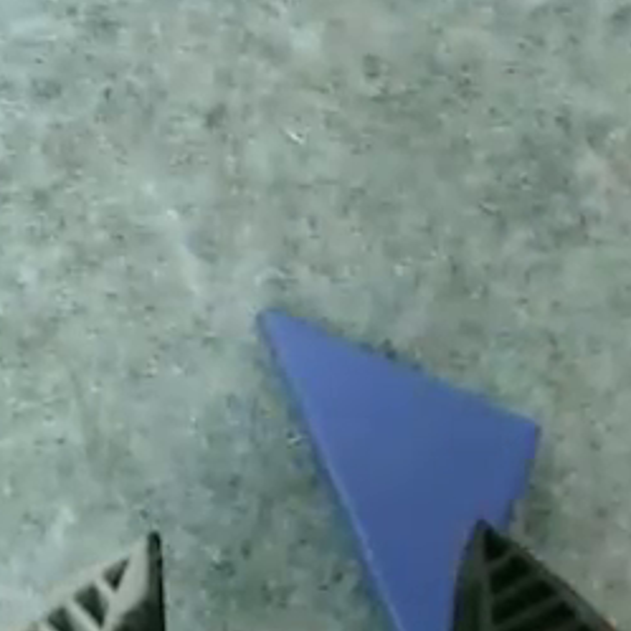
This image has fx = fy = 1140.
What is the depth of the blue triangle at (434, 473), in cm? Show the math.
Physical span ≈ 3.3 cm
Endpoints: (348, 511), (537, 430)
Span in the image = √((537 - 348)² + (511 - 430)²) = 206 px
Distance = focal length × physical span / span in the image = 1140 × 3.3 / 206 = 18.3 cm
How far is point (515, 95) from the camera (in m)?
0.204
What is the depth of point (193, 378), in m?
0.185
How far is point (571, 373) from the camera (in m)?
0.194
